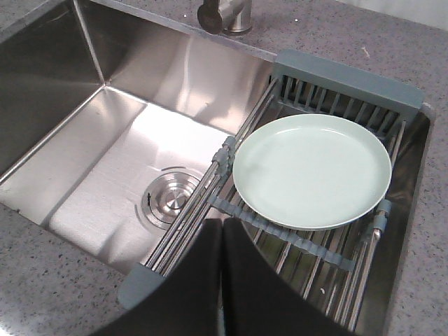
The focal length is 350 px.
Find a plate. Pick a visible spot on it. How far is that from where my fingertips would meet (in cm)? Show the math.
Where the fingertips would meet: at (223, 246), depth ~ 12.0 cm
Plate: at (311, 171), depth ~ 43.5 cm
Forward = object depth - fingertip depth = 43.5 - 12.0 = 31.5 cm
Right of the fingertips ~ 11.0 cm
Down from the fingertips ~ -1.5 cm
Straight-line distance = sqrt(forward**2 + right**2 + down**2) = sqrt(31.5**2 + 11.0**2 + (-1.5)**2) = 33.4 cm
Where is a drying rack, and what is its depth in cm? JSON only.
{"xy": [330, 262], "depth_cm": 38.9}
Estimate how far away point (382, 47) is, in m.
0.495
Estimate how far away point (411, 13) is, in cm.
52.9
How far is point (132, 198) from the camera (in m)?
0.591
